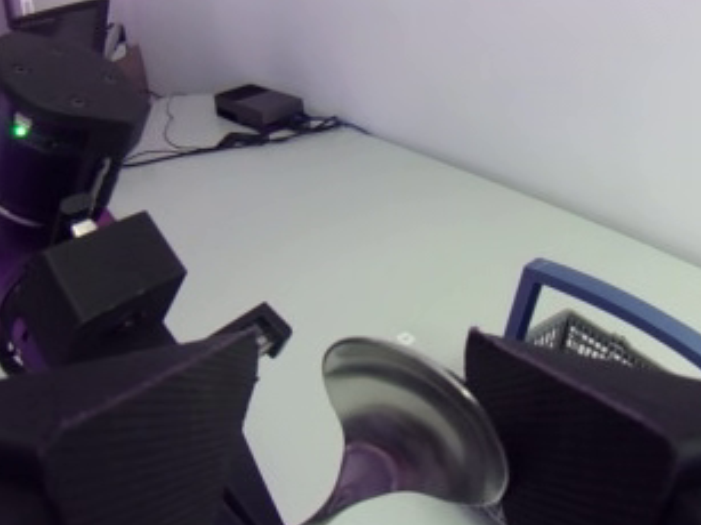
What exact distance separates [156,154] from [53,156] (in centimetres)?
98.5

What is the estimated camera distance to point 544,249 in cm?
68.9

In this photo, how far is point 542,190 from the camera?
0.807m

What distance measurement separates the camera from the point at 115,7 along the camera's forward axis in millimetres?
2173

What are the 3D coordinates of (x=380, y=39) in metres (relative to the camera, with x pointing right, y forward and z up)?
(0.056, 0.941, 0.430)

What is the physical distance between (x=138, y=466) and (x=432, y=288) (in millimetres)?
596

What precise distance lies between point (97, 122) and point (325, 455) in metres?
0.368

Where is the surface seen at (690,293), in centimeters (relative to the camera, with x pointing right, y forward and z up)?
(44.3, 57.6, -5.1)

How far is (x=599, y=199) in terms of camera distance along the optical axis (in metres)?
0.728

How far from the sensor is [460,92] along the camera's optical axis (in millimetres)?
848

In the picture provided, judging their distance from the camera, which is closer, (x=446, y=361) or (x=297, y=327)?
(x=446, y=361)

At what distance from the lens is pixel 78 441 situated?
0.169 feet

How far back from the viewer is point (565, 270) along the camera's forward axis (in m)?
0.315

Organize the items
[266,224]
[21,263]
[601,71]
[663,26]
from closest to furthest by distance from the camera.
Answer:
[21,263] < [663,26] < [601,71] < [266,224]

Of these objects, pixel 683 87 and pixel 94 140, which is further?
pixel 683 87

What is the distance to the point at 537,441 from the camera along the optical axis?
0.273ft

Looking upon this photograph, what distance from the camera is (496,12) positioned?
717 millimetres

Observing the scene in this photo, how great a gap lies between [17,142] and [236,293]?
1.646ft

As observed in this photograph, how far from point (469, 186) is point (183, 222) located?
48.3cm

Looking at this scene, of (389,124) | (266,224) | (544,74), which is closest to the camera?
(544,74)

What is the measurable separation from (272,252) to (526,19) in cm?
51.3

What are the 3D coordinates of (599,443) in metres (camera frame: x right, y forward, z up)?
(0.035, 0.065, -0.027)
